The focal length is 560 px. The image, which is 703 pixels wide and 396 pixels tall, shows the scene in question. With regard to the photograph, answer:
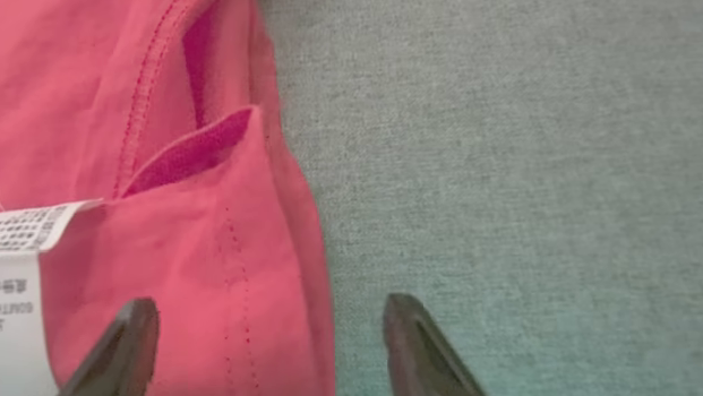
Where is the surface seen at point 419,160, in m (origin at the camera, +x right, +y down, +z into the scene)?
(0.018, -0.010, 0.163)

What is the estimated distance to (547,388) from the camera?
5.05 inches

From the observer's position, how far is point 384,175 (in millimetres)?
160

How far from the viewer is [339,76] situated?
182 millimetres

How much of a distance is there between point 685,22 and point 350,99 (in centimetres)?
10.6

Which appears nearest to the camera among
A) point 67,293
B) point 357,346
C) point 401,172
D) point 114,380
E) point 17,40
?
point 114,380

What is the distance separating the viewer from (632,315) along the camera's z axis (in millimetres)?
138

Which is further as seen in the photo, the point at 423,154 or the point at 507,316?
the point at 423,154

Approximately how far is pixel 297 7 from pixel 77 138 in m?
0.09

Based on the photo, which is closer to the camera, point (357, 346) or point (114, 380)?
point (114, 380)

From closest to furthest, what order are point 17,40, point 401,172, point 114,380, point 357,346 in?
point 114,380 → point 357,346 → point 401,172 → point 17,40

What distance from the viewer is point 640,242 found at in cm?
14.8

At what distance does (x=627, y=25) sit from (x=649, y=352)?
10.7 cm

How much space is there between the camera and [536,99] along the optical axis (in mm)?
175

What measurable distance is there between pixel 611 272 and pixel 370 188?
0.205ft

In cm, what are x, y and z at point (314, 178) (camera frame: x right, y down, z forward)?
(-1.1, -0.5, 15.9)

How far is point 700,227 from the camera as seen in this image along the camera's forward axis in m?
0.15

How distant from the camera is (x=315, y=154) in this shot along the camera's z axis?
0.539 ft

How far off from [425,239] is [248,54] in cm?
7.6

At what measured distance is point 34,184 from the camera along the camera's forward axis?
0.15 metres

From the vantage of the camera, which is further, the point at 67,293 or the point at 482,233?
the point at 482,233

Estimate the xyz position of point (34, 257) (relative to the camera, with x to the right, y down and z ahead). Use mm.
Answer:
(-66, 12, 107)

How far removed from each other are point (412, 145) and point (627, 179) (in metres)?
0.06
